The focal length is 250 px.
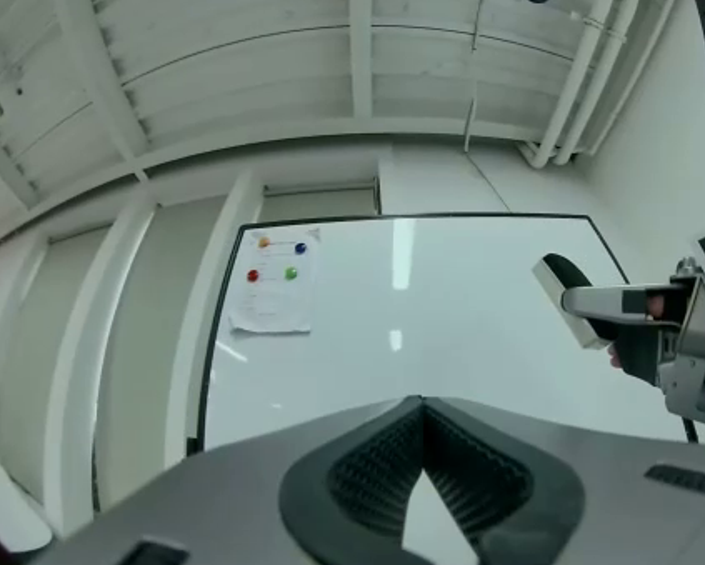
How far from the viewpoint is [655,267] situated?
78.1 cm

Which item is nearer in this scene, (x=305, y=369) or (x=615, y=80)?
(x=305, y=369)

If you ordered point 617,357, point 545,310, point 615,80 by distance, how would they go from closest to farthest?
point 617,357, point 545,310, point 615,80

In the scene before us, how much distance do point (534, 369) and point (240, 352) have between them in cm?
65.4

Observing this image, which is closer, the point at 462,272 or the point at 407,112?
the point at 462,272

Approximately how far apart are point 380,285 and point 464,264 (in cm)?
22.7

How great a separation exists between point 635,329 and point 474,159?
1.64m

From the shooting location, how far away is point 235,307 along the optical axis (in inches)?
24.54

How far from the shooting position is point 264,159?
155.2cm

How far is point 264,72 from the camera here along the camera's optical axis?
1.28 metres

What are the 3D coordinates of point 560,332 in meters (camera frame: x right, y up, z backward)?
(0.494, -0.128, -0.466)

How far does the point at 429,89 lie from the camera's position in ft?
4.30

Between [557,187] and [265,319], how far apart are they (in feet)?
5.84

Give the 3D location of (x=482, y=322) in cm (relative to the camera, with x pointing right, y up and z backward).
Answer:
(29.2, -9.4, -51.6)

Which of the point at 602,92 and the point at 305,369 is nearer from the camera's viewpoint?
the point at 305,369

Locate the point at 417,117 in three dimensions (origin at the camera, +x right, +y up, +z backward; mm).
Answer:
(345, 1004, -1321)

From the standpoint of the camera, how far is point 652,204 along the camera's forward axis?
75.9cm

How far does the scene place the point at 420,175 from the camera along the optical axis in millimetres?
1346

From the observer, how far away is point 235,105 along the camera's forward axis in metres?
1.45

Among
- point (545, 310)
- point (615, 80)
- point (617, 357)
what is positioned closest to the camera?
point (617, 357)

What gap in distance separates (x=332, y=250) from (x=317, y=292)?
0.13 meters

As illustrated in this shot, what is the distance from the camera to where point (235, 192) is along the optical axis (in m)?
1.42

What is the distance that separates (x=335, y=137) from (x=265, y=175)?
20.66 inches
